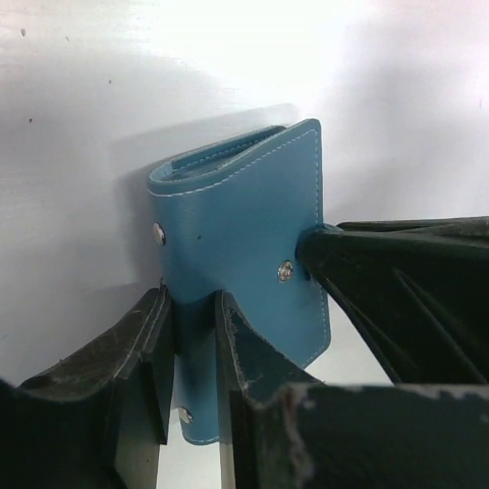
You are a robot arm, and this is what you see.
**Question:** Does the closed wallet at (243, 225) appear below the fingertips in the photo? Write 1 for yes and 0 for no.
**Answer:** 0

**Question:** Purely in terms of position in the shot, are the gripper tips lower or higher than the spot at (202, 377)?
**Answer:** Higher

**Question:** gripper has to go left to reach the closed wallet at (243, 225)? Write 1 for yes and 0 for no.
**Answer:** 0

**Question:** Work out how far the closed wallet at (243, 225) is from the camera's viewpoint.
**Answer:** Roughly 5.5 inches

